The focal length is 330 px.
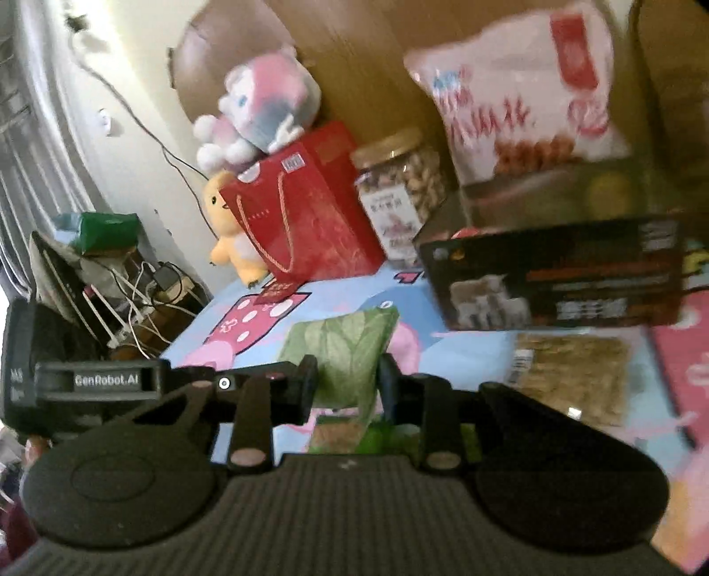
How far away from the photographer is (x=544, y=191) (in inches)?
8.22

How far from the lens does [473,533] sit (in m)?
0.037

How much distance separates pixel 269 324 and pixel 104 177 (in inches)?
30.31

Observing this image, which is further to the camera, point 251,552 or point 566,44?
point 566,44

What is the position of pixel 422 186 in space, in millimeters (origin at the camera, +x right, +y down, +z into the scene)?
(79, -100, 324)

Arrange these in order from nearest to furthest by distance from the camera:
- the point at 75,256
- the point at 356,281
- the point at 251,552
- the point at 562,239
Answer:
1. the point at 251,552
2. the point at 562,239
3. the point at 356,281
4. the point at 75,256

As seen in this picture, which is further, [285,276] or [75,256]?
[75,256]

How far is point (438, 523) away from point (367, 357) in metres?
0.095

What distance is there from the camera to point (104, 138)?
0.613 meters

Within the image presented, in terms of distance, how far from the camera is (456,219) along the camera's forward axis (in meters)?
0.238

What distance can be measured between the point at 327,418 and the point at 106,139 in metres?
0.848

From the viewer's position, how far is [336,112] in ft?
1.418

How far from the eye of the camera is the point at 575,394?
14.5 cm

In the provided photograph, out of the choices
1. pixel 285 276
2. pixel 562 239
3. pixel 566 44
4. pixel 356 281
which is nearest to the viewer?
pixel 562 239

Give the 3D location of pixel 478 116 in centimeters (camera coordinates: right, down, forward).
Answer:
(13.1, -16.5, 27.6)

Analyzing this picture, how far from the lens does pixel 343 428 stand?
0.672 feet

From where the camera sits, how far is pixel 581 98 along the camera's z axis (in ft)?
0.684

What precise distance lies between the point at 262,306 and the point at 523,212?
406 millimetres

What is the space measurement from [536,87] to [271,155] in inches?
12.50

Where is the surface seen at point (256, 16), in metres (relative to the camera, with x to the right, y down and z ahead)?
(-0.138, -0.415, 0.373)

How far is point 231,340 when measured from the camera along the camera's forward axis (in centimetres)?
45.5

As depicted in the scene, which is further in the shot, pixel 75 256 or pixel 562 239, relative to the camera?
pixel 75 256

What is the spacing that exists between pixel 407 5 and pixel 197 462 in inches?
17.18
